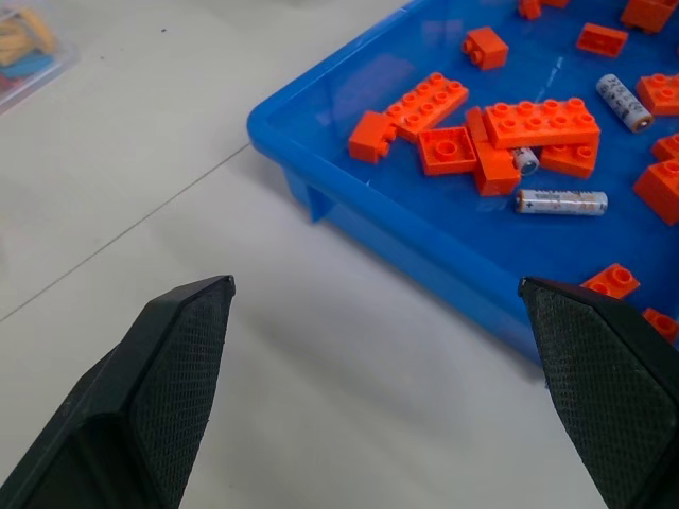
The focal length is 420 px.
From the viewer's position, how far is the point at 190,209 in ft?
0.864

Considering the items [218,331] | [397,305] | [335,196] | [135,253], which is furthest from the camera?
[135,253]

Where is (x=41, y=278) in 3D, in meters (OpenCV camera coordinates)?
(-0.174, 0.013, 0.243)

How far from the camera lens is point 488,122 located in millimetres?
250

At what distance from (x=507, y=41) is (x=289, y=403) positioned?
0.314 meters

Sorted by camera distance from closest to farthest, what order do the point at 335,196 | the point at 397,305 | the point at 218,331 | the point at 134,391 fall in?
the point at 134,391, the point at 218,331, the point at 335,196, the point at 397,305

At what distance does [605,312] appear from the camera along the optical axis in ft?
0.238

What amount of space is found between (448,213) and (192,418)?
0.197 m

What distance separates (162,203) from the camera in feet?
0.877

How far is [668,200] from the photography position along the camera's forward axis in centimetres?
22.3

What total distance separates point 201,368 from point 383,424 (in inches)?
5.13

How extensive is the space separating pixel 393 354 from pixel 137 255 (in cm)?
16.0

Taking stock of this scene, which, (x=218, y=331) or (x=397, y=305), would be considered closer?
(x=218, y=331)

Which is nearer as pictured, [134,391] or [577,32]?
[134,391]

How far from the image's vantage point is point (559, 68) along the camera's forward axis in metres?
0.305

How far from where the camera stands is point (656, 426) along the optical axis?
58mm

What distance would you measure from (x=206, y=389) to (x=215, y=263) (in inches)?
6.55

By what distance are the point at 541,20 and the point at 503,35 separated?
1.59 inches

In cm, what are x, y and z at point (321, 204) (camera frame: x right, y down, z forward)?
(-0.9, -2.9, 23.6)

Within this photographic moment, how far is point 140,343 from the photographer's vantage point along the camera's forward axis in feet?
0.216

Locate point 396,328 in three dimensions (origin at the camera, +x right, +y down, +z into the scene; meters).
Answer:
(0.029, 0.037, 0.213)

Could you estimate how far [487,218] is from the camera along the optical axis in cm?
23.8

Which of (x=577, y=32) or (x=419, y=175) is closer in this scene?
(x=419, y=175)
